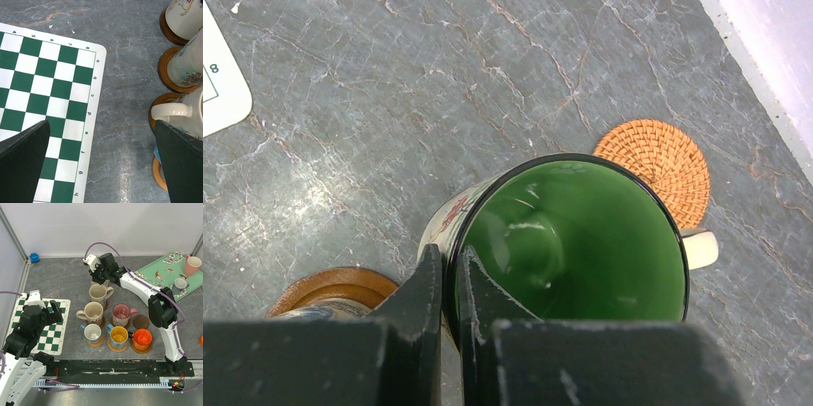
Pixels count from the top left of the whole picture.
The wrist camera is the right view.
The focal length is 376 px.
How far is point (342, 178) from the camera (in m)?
0.27
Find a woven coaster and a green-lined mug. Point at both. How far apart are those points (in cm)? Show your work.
Woven coaster: at (653, 169), depth ≈ 28.4 cm
Green-lined mug: at (576, 234), depth ≈ 18.2 cm
Offset across the image ≈ 10.1 cm
Depth offset = 28.4 − 18.2 = 10.2 cm
Straight-line distance = √(offset across the image² + depth offset²) = √(10.1² + 10.2²) = 14.4 cm
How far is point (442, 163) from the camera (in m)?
0.27
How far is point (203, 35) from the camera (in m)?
0.26
